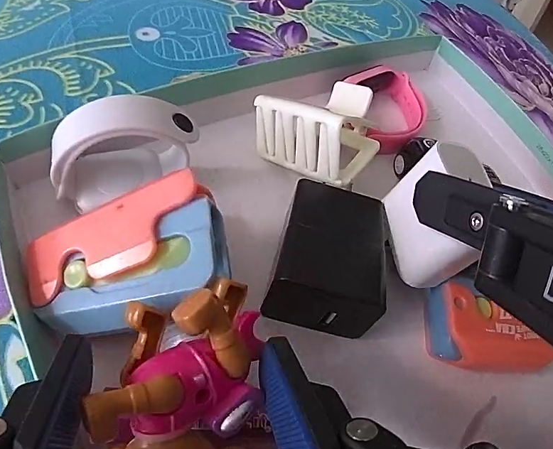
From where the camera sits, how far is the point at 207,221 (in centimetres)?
13.2

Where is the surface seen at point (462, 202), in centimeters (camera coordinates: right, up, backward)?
(6.0, 0.7, -13.0)

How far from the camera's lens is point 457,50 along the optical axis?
10.76 inches

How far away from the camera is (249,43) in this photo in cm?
26.5

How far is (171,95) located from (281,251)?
0.094m

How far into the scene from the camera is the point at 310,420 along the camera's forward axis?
84mm

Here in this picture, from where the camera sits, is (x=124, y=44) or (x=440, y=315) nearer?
(x=440, y=315)

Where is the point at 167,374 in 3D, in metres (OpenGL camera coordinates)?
(-0.027, -0.039, -0.104)

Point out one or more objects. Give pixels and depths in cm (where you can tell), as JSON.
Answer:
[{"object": "white charger cube", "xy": [424, 234]}, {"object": "orange card-like toy", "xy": [490, 327], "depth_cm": 16.4}, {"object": "white round case", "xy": [121, 138]}, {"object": "shallow white box", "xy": [514, 177], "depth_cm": 25.6}, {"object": "pink watch", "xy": [384, 99], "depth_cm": 26.0}, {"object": "pink-and-blue toy case", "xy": [124, 248], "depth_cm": 13.1}]

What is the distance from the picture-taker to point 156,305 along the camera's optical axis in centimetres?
12.4

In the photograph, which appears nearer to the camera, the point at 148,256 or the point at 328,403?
the point at 328,403

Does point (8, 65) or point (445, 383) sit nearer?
point (445, 383)

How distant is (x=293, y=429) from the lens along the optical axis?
8.8cm

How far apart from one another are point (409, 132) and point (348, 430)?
0.183 metres

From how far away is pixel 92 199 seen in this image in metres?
0.170

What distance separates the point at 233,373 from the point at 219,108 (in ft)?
0.470

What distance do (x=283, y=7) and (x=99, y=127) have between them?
209 mm

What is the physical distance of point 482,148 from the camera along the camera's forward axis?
0.263m
